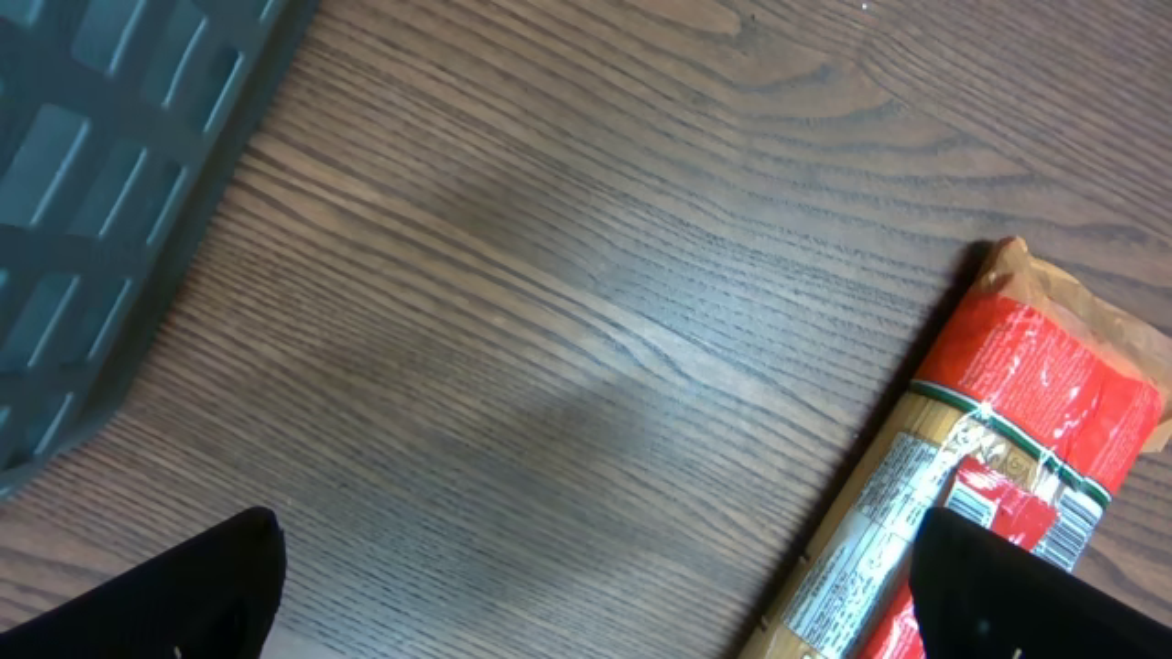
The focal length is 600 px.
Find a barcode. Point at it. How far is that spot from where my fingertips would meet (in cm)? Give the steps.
Where the fingertips would meet: at (581, 541), depth: about 9.5 cm
Barcode: at (965, 496), depth: about 19.7 cm
Forward = object depth - fingertip depth = 19.7 - 9.5 = 10.2 cm
Right of the fingertips: about 12.7 cm
Down from the fingertips: about 2.2 cm
Total distance = sqrt(forward^2 + right^2 + down^2) = sqrt(10.2^2 + 12.7^2 + 2.2^2) = 16.4 cm
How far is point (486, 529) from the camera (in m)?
0.221
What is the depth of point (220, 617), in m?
0.080
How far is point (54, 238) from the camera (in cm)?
13.3
